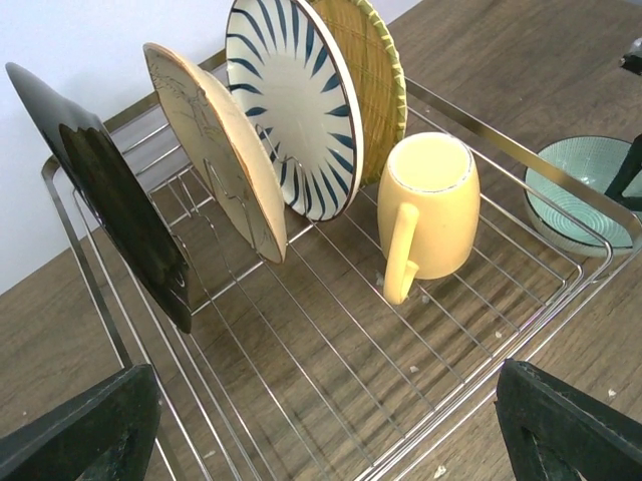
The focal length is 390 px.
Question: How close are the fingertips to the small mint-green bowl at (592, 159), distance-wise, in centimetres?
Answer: 36.1

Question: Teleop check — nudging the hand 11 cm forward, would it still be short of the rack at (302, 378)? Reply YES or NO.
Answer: YES.

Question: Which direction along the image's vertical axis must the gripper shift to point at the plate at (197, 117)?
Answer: up

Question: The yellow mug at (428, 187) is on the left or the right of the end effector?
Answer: right

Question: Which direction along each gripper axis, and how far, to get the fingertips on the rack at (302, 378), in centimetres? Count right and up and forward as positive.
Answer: [-2.0, -17.6, 18.6]

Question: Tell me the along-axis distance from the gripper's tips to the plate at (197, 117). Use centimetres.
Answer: 29.6

